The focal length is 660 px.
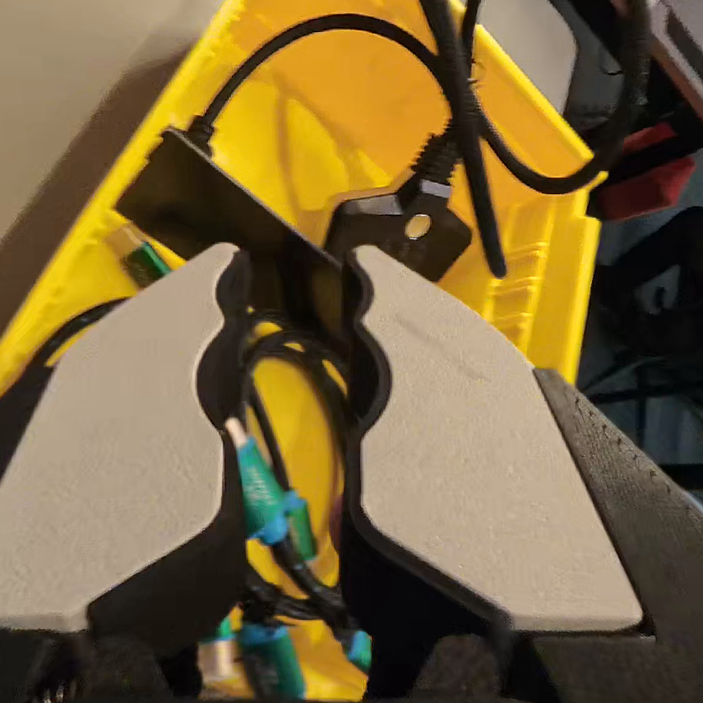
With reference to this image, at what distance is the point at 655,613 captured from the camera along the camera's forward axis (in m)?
0.068

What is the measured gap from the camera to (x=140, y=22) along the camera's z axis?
31.1cm

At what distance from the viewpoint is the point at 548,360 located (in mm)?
319

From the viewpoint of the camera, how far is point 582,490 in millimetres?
80

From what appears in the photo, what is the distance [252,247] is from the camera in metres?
0.270

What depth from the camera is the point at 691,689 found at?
0.207 feet

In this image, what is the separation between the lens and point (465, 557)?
0.072m

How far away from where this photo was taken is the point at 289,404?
0.321 m

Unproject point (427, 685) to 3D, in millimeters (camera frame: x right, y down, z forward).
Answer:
(6, 28, 61)

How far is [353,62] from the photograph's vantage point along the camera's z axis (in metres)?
0.338
